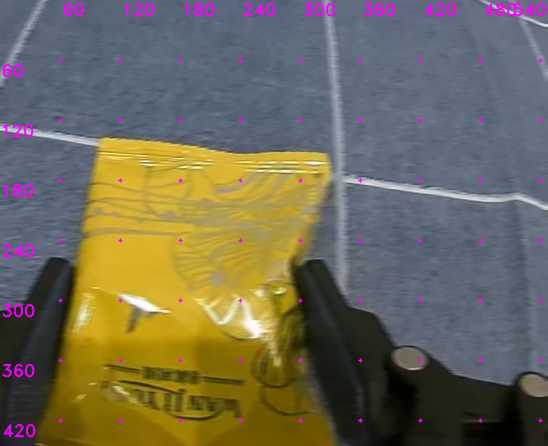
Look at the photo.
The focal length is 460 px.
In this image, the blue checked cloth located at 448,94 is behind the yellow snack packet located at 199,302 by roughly 0.070 metres.
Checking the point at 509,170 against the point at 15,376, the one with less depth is the point at 15,376.
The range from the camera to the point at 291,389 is 0.104 metres.
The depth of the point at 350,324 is 0.094 metres.
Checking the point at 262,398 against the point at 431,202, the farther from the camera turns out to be the point at 431,202.
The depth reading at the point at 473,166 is 0.163 metres.
